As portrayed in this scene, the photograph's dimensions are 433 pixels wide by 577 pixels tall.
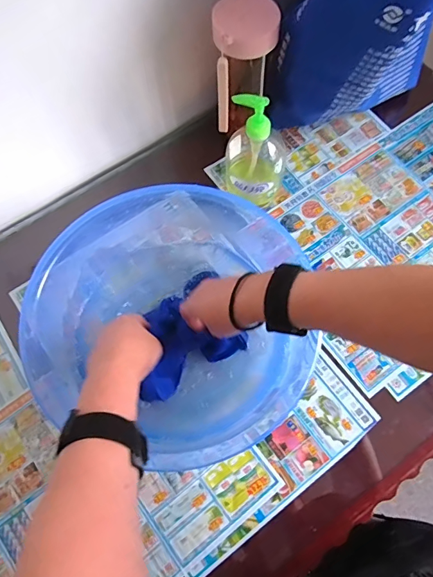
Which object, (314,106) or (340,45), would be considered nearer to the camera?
(340,45)

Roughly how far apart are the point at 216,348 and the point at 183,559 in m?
0.243

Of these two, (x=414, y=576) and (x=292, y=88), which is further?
(x=292, y=88)

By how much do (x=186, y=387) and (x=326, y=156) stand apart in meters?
0.434

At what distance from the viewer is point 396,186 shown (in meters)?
0.674

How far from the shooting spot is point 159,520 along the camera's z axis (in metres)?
0.507

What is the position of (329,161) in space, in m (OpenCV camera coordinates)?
(0.182, -0.203, 0.699)

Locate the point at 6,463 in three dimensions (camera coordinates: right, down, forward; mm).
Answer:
(-258, 216, 541)

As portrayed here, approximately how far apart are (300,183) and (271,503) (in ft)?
1.508

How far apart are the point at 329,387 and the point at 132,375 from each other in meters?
0.301

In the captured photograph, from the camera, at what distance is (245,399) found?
1.771 feet

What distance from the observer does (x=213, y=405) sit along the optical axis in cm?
53.7

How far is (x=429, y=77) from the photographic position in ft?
2.479

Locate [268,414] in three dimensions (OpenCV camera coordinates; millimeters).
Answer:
(66, 159, 545)

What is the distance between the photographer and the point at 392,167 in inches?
27.17

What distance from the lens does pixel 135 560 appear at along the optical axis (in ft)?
0.869

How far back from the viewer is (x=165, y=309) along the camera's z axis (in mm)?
570

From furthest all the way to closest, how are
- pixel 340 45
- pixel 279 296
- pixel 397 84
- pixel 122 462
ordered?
pixel 397 84 > pixel 340 45 > pixel 279 296 > pixel 122 462

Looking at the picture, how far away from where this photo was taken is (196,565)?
488 millimetres

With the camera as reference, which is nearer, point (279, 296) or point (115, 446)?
point (115, 446)

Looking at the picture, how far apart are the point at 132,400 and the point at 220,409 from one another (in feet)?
0.713

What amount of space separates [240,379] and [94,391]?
0.240 meters

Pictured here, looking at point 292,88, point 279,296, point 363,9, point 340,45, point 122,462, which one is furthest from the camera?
point 292,88
